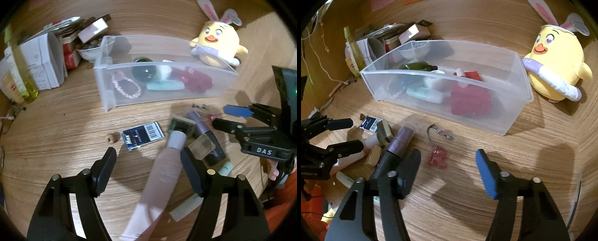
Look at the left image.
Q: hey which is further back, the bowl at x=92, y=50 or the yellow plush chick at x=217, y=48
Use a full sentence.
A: From the camera's viewpoint, the farther of the bowl at x=92, y=50 and the yellow plush chick at x=217, y=48 is the yellow plush chick.
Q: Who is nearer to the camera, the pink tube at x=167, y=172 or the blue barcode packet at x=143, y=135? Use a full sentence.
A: When the pink tube at x=167, y=172 and the blue barcode packet at x=143, y=135 are compared by distance to the camera, the closer is the pink tube.
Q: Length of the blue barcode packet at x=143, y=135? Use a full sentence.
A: The maximum extent of the blue barcode packet at x=143, y=135 is roughly 5.1 cm.
